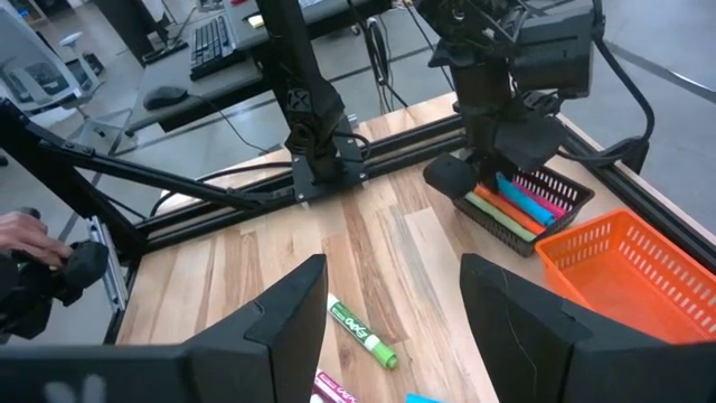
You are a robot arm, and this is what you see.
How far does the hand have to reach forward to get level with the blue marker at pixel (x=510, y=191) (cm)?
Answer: 37.0 centimetres
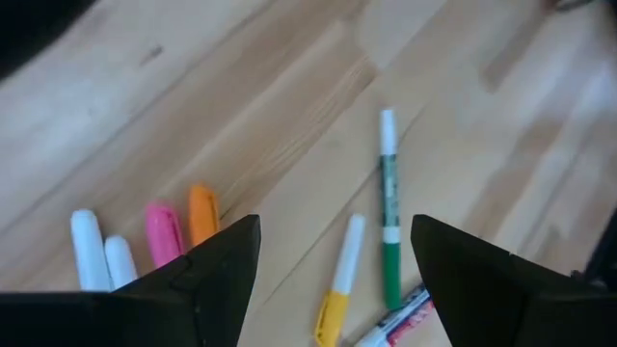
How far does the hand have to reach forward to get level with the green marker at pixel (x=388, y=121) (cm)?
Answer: 11.2 centimetres
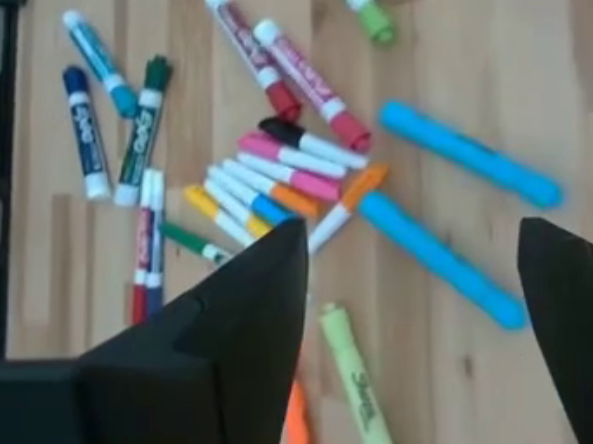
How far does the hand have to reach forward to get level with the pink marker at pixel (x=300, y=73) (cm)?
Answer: 28.4 centimetres
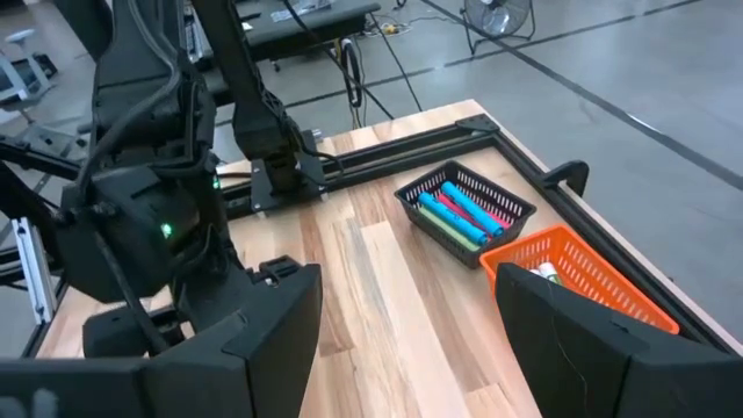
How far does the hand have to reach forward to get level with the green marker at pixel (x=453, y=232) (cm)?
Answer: 35.5 centimetres
